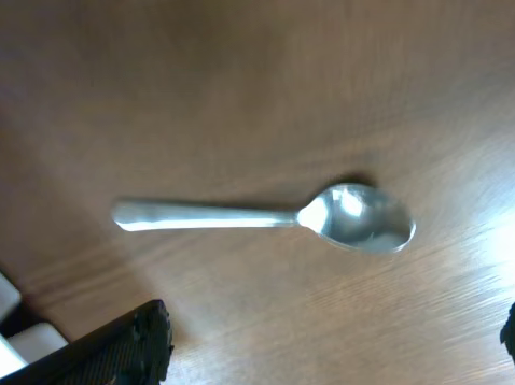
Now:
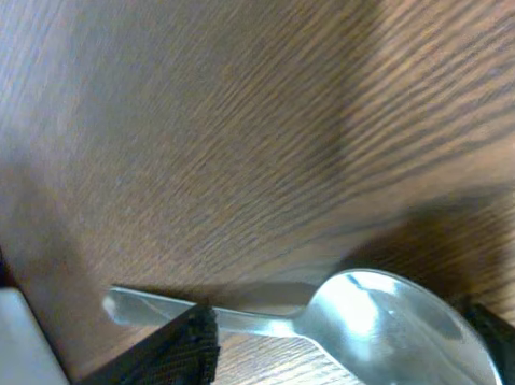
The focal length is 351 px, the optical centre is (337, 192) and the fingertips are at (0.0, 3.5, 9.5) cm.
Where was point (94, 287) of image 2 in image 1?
[80, 204]
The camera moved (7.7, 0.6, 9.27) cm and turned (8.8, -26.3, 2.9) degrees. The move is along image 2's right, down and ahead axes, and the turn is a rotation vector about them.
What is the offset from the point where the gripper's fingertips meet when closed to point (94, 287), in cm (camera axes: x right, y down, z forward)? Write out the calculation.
In image 1: (80, 204)
Lens distortion: small
Without the rotation = (80, 204) rotated by (-8.8, 26.3, -2.9) degrees = (275, 260)
Disparity in x = 275 - 94 = 181 px
Pixels from centre = 275 - 337 = -62 px
Depth = (focal length · move right - pixels from centre · move ahead) / disparity = (351 · 7.7 - (-62) · 9.27) / 181 = (2702.7 - (-574.74)) / 181 = 3277.44 / 181 = 18.1 cm
Right of the camera ≈ -12.7 cm
Down from the camera ≈ 5.0 cm
Offset = (right, down, depth) - fingertips = (-12.7, 5.0, 18.1) - (0.0, 3.5, 9.5) = (-12.7, 1.5, 8.6) cm
Would closing now pinch that exact spot? no
